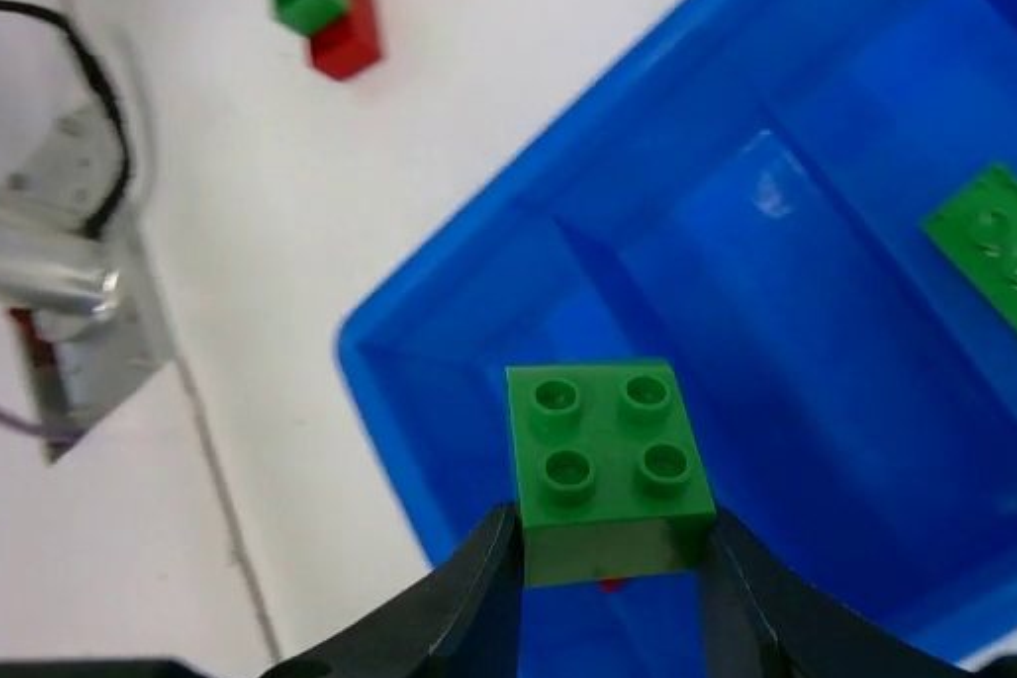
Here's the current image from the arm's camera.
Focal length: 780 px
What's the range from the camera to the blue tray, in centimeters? 30.8 cm
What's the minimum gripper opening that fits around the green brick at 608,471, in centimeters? 3.1 cm
